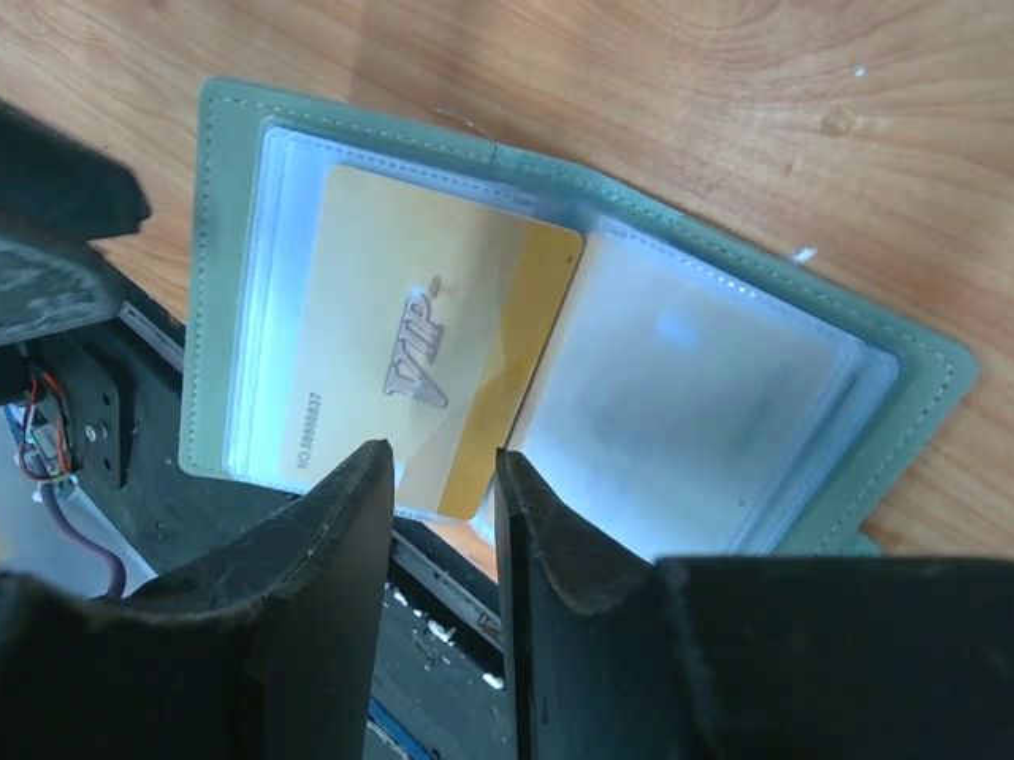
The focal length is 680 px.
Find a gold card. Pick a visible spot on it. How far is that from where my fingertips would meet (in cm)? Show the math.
Where the fingertips would meet: pixel (441, 458), depth: about 14.9 cm
Gold card: pixel (439, 276), depth: about 14.5 cm
Ahead = object depth - fingertip depth = 14.5 - 14.9 = -0.4 cm
Right of the fingertips: about 0.0 cm
Down from the fingertips: about -3.9 cm
Total distance = sqrt(ahead^2 + right^2 + down^2) = sqrt((-0.4)^2 + 0.0^2 + (-3.9)^2) = 3.9 cm
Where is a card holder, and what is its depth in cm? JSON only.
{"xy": [883, 404], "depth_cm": 11.9}
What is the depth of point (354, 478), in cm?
11.8
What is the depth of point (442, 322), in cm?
15.0
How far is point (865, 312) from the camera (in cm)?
12.1
